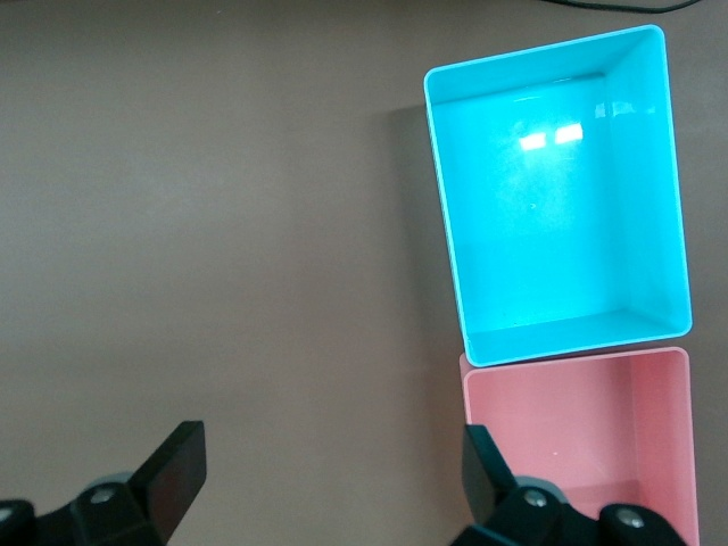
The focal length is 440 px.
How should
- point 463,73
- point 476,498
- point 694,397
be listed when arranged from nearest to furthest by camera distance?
point 476,498 < point 463,73 < point 694,397

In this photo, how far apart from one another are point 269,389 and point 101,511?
20.54 inches

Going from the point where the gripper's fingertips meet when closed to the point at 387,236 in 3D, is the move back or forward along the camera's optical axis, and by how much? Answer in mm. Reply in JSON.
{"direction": "forward", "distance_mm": 411}

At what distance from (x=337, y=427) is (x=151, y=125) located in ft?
1.561

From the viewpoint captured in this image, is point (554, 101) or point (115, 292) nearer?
point (554, 101)

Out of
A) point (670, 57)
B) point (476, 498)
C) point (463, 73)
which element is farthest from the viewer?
point (670, 57)

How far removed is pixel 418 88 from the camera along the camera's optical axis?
55.3 centimetres

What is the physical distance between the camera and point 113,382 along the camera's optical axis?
620mm

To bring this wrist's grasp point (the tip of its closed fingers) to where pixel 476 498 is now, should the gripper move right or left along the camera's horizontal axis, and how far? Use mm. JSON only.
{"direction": "right", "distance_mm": 43}

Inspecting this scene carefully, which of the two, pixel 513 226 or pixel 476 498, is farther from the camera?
pixel 513 226

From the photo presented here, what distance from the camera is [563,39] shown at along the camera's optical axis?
1.760ft

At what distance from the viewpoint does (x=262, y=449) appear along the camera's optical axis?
0.616 meters

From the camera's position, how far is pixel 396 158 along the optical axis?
0.564 meters

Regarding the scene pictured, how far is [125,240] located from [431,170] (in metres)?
0.423

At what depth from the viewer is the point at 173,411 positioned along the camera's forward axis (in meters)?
0.619

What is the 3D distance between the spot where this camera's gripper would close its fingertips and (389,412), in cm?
45.5

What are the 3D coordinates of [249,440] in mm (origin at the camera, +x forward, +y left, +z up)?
(616, 165, -233)

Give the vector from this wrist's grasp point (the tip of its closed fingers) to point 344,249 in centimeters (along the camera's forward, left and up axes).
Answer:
(41.6, 1.9, 9.3)

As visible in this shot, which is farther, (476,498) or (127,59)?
(127,59)

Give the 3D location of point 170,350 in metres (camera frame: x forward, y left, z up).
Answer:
(0.610, 0.274, -0.106)

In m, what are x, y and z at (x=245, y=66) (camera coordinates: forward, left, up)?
(0.563, 0.157, 0.268)

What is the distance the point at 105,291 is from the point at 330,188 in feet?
1.135

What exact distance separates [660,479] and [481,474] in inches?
22.38

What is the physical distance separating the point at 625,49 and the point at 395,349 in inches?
17.26

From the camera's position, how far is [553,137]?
550 millimetres

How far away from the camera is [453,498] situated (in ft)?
1.988

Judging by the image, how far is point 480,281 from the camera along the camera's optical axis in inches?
22.63
